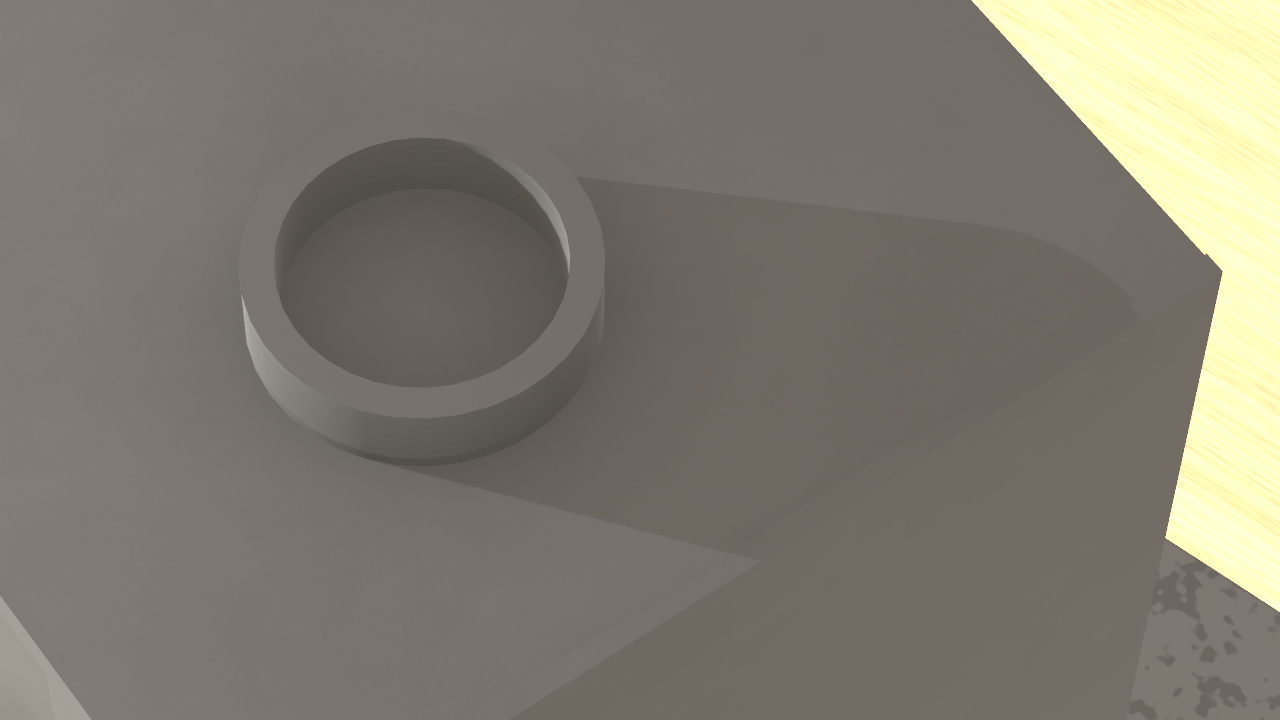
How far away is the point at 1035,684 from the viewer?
142.0cm

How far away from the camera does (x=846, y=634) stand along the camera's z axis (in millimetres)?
1299

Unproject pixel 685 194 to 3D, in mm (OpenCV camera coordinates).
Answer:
(12, -44, 1284)

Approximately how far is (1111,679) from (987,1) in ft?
3.565

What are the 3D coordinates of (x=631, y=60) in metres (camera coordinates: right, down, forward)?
(-0.002, -0.081, 1.307)

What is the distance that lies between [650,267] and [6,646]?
194 mm

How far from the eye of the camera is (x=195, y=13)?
1313mm

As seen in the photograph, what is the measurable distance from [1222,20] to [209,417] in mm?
1335

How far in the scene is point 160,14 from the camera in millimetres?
1312

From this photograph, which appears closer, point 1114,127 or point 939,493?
point 939,493

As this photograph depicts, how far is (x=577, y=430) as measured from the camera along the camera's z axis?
1.246 m

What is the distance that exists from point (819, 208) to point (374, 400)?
0.455 feet

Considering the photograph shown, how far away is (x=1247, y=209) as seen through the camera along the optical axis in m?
2.443

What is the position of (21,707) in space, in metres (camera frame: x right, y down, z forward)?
(-0.162, 0.091, 1.275)

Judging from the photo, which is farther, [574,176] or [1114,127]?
[1114,127]

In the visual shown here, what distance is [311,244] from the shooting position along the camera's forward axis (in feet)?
4.182

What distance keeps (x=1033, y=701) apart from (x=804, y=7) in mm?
238

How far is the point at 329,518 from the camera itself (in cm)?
123.2

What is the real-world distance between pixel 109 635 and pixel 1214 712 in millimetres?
481

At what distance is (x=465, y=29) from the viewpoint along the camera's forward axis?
4.302ft
